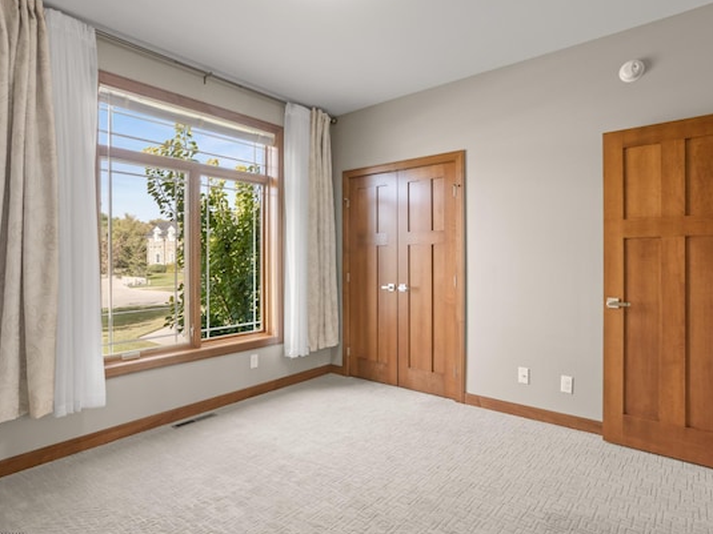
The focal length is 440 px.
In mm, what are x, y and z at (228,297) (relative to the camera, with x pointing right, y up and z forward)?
(-1118, -271, 3961)

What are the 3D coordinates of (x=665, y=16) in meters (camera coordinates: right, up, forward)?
(1.93, 1.56, 2.70)

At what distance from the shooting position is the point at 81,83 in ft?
9.22

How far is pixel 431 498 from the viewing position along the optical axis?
2.24m

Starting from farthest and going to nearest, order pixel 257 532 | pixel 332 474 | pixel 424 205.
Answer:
pixel 424 205
pixel 332 474
pixel 257 532

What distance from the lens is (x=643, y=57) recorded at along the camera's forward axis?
282 cm

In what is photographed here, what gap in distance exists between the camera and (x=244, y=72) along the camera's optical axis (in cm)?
363

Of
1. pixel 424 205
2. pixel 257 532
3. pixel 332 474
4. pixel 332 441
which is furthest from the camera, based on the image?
pixel 424 205

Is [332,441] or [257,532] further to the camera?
[332,441]

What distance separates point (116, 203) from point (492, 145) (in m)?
2.84

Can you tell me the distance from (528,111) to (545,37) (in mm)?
510

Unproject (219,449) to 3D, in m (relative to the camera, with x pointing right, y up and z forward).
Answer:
(-0.87, -1.17, 2.87)

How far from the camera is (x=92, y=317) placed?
2.83m

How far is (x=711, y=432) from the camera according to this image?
2.46m

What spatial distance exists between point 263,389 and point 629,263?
308 centimetres

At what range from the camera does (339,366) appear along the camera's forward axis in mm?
4682

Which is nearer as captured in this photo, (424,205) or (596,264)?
(596,264)

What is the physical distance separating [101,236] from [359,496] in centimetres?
238

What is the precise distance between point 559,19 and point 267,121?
8.13 feet

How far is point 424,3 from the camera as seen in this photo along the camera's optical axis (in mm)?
2635

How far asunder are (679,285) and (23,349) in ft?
12.5

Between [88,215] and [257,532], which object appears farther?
[88,215]

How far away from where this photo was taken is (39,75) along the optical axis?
2624 millimetres
